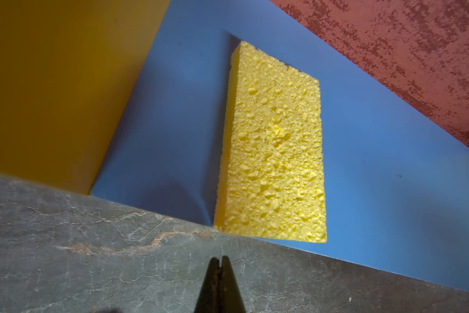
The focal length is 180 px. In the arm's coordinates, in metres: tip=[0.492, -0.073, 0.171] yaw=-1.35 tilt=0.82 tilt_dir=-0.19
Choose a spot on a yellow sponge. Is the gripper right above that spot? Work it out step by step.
Yellow sponge: pixel (271, 189)
Going straight down, the gripper lands at: (171, 236)
Gap right in the picture ≈ 0.032 m
Gap up in the picture ≈ 0.037 m
Picture right, in the arm's axes = (cos(yaw), sin(yaw)) = (cos(-1.35), sin(-1.35)) = (0.219, -0.976)
Picture up, in the arm's axes = (-sin(yaw), cos(yaw)) = (0.976, 0.219)
Move = gap right × picture right + gap up × picture up = 0.032 × (0.219, -0.976) + 0.037 × (0.976, 0.219) = (0.043, -0.023) m
Target = tip + move = (0.492, -0.073) + (0.043, -0.023) = (0.535, -0.096) m
Distance to move = √(0.043² + (-0.023)²) = 0.049 m
Lined up (within 0.02 m)? 0.049 ≥ 0.02, so no
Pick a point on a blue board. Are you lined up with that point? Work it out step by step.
Blue board: pixel (403, 187)
Going straight down, the gripper lands at: (171, 236)
Gap right in the picture ≈ 0.217 m
Gap up in the picture ≈ 0.050 m
Picture right, in the arm's axes = (cos(yaw), sin(yaw)) = (cos(-1.35), sin(-1.35)) = (0.219, -0.976)
Picture up, in the arm's axes = (-sin(yaw), cos(yaw)) = (0.976, 0.219)
Move = gap right × picture right + gap up × picture up = 0.217 × (0.219, -0.976) + 0.050 × (0.976, 0.219) = (0.096, -0.201) m
Target = tip + move = (0.492, -0.073) + (0.096, -0.201) = (0.588, -0.274) m
Distance to move = √(0.096² + (-0.201)²) = 0.223 m
Lined up (within 0.02 m)? 0.223 ≥ 0.02, so no
